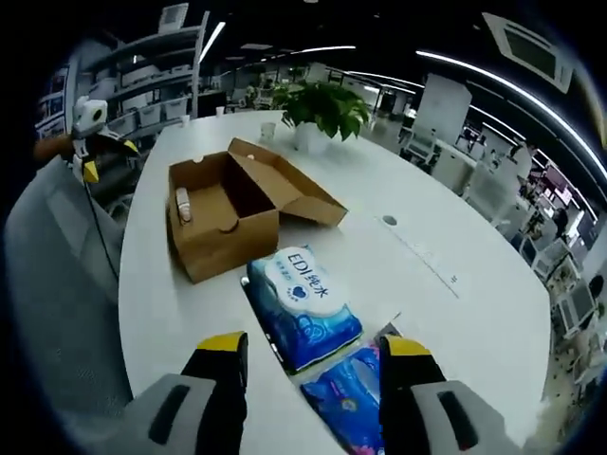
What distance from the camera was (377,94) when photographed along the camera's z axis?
14.975 feet

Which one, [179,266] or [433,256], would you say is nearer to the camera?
[179,266]

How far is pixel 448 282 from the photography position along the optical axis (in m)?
0.350

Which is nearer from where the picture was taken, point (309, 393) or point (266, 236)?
point (309, 393)

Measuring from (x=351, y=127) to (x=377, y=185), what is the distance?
0.725 ft

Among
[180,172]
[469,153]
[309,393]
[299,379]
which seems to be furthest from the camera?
[469,153]

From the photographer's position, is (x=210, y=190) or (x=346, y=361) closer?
(x=346, y=361)

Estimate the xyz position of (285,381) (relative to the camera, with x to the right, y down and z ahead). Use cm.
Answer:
(-3.5, 16.3, 19.6)

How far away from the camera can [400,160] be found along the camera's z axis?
903 mm

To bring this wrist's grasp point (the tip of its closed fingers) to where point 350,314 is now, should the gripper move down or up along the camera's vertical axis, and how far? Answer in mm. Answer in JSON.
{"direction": "down", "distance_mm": 25}

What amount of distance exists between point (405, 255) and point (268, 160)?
1.421 feet

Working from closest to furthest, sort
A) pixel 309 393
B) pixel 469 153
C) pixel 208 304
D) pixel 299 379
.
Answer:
1. pixel 309 393
2. pixel 299 379
3. pixel 208 304
4. pixel 469 153

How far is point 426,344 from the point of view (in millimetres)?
249

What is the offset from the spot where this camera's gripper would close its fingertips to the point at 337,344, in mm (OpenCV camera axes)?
(15, 61, 82)

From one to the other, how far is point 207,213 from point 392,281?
1.277 feet

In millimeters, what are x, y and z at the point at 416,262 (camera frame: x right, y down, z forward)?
(214, 38, 380)

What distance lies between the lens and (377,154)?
0.879 metres

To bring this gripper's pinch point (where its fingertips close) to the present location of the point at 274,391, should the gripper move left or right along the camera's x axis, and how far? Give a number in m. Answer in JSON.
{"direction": "left", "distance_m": 0.058}

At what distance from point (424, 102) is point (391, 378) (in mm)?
5947

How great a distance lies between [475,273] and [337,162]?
582 mm

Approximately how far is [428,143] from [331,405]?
3416 millimetres

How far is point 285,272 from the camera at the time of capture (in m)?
0.231

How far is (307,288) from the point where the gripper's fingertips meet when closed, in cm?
9.2

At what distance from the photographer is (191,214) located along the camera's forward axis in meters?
0.365

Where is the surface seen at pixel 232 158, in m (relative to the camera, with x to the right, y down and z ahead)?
(-0.185, -0.193, 0.398)

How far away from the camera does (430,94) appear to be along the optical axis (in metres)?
3.466

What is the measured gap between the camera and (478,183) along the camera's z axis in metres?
1.374
